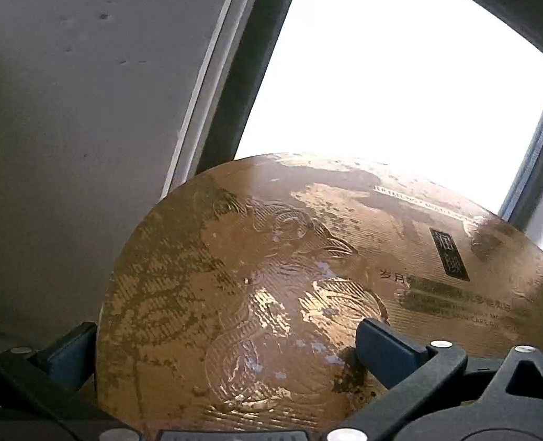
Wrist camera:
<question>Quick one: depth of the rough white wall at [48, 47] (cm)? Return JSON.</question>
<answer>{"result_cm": 29.3}</answer>
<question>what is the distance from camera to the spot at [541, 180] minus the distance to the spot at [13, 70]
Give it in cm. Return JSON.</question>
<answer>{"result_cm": 19.5}</answer>
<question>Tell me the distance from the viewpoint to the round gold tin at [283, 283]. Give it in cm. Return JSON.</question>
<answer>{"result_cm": 14.9}</answer>
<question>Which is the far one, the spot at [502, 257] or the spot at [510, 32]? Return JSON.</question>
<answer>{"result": "spot at [510, 32]"}</answer>
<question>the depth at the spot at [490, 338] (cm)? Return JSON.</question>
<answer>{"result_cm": 16.5}</answer>
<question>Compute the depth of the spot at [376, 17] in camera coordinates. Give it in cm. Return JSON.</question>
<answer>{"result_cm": 42.6}</answer>
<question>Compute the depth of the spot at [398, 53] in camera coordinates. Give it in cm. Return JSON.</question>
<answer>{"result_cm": 44.7}</answer>
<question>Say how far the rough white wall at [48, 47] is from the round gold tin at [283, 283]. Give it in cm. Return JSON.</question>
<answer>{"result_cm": 31.5}</answer>
